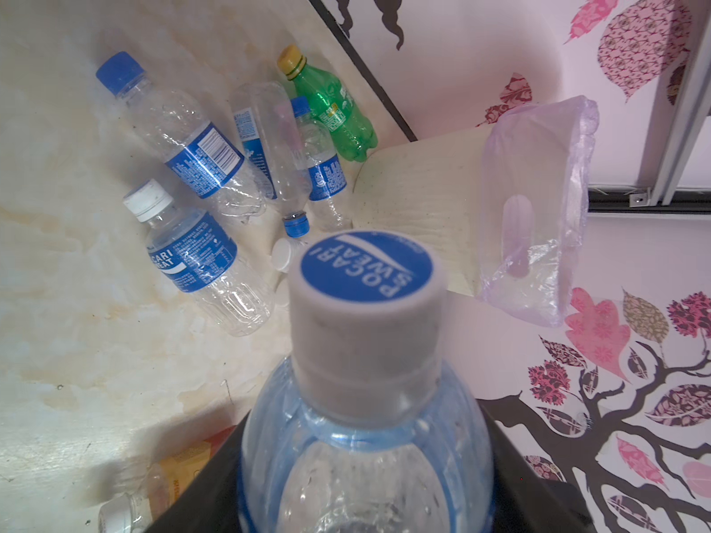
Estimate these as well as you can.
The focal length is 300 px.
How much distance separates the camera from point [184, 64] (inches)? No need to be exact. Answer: About 11in.
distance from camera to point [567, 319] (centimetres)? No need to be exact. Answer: About 67cm.
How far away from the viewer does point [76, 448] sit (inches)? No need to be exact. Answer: About 11in.
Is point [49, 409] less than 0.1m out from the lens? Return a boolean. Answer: False
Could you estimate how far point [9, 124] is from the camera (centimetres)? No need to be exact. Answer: About 21cm.
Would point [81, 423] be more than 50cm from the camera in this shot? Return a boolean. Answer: False
